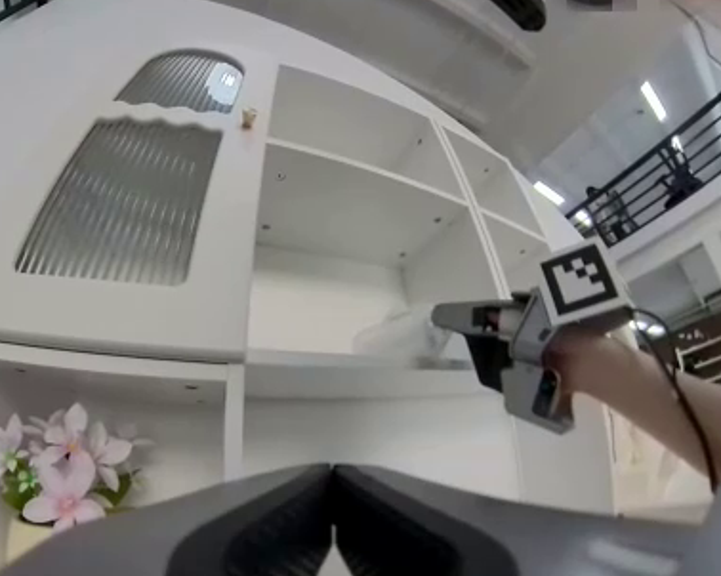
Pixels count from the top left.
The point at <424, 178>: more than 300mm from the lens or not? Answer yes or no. yes
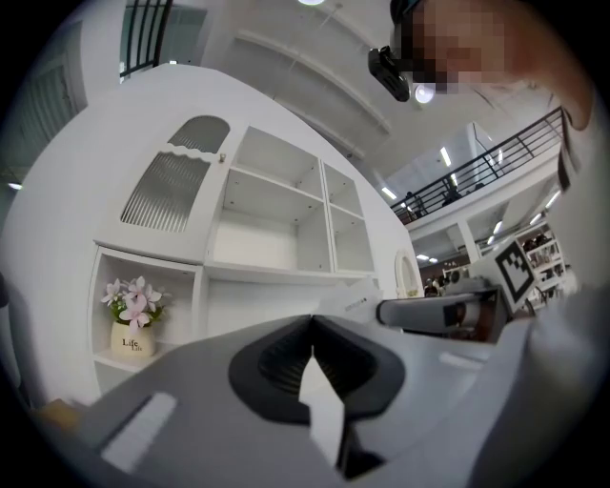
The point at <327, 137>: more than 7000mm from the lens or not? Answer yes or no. no
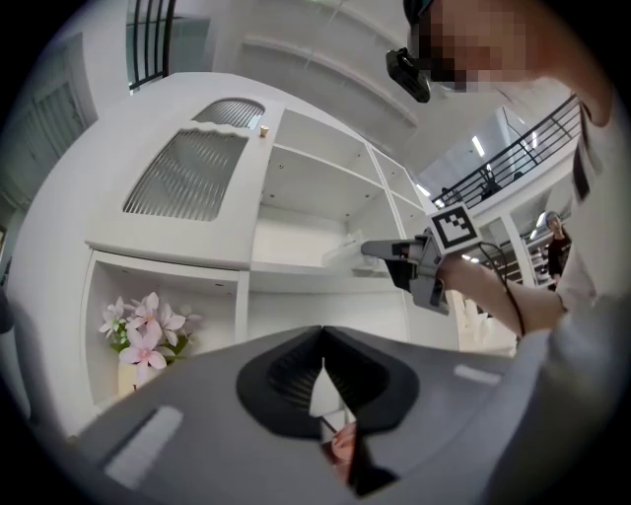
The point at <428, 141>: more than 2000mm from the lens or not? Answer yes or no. yes
